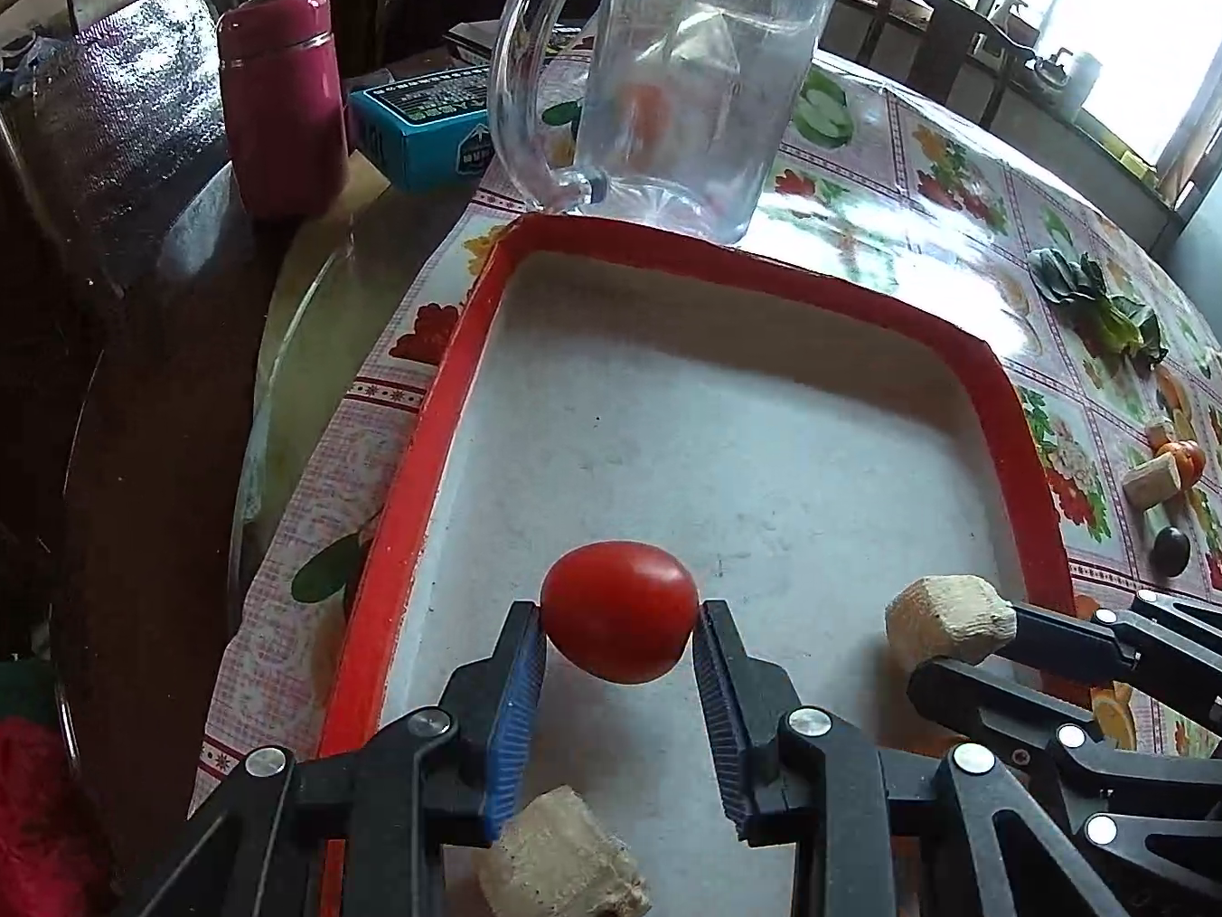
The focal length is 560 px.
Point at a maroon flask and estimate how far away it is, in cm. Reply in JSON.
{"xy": [284, 102], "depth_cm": 20.1}
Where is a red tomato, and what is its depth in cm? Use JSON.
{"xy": [620, 624], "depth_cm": 10.7}
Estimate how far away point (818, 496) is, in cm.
17.4
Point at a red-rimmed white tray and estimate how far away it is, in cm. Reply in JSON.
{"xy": [736, 423], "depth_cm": 18.3}
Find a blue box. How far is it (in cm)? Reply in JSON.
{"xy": [424, 125], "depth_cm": 20.8}
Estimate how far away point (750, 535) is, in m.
0.162
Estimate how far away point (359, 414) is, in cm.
16.3
